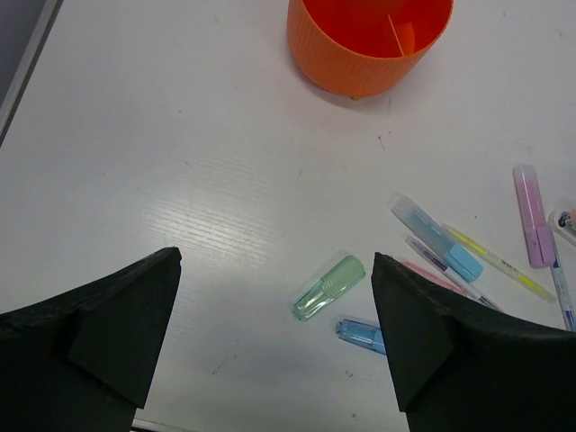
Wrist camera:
camera-to-point at (248, 34) distance: 39.1cm
camera-to-point at (344, 377) distance: 35.4cm
camera-to-point at (449, 172) distance: 40.1cm
camera-to-point at (391, 148) distance: 39.5cm
camera-to-point at (539, 293) distance: 39.2cm
